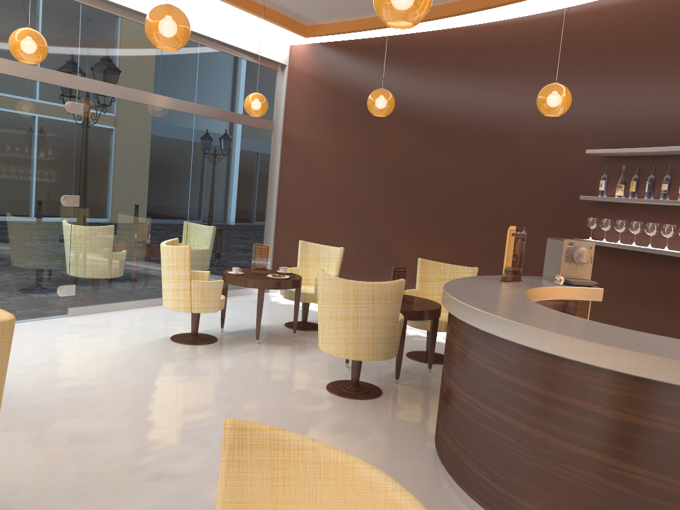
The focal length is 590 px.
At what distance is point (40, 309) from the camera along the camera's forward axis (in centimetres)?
633

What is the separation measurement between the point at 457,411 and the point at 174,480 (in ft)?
5.29

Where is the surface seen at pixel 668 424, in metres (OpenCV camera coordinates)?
(1.33, 0.69, 2.39)

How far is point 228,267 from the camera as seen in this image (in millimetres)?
8556

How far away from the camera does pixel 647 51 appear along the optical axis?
5.45 meters

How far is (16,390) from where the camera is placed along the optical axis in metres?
4.31

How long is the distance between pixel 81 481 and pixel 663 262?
16.0ft

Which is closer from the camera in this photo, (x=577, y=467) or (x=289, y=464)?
(x=289, y=464)

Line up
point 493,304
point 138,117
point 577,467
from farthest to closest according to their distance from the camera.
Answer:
point 138,117, point 493,304, point 577,467

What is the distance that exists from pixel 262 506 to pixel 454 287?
8.28 feet

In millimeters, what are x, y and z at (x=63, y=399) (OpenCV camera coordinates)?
(-1980, 1034, 4215)

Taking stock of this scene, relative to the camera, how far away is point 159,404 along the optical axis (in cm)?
428

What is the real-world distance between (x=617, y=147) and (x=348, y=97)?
3.83 m

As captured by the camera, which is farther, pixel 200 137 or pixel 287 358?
pixel 200 137

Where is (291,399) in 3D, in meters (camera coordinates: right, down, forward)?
(-0.38, 1.14, 4.63)

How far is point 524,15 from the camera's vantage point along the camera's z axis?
6815mm

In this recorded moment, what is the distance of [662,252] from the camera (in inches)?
195

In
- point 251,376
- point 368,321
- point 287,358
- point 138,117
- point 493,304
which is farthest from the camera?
point 138,117

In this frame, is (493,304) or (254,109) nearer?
(493,304)

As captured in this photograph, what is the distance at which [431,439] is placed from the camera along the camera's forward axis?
13.4 ft

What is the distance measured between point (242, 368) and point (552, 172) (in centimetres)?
383

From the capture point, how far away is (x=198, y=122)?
7.76m

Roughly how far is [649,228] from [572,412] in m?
3.17
